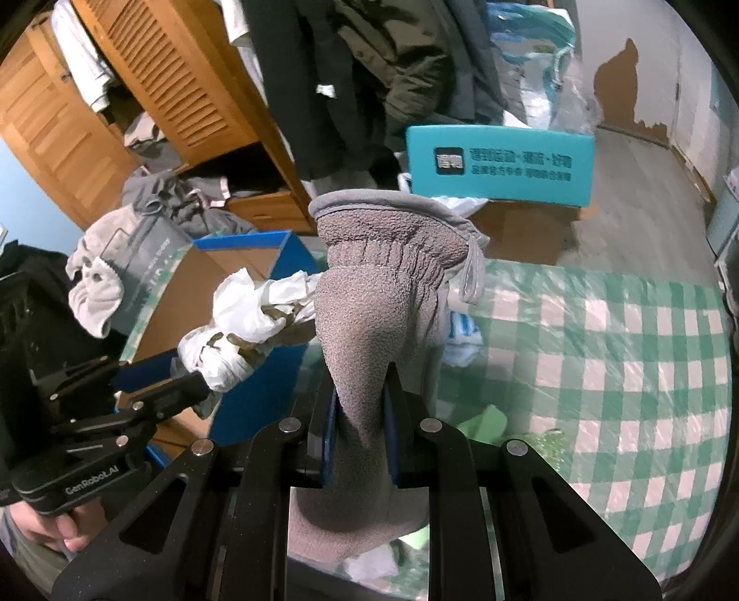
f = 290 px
* **excess range of pixel (541, 260) relative to pixel (464, 456):** 52 centimetres.
* **excess range of pixel (439, 150) relative to pixel (549, 347):** 16 centimetres.
* **excess range of pixel (276, 130) relative to pixel (364, 154):** 16 centimetres.
* **estimated 3D distance, pixel (541, 260) to pixel (364, 154):** 48 centimetres.
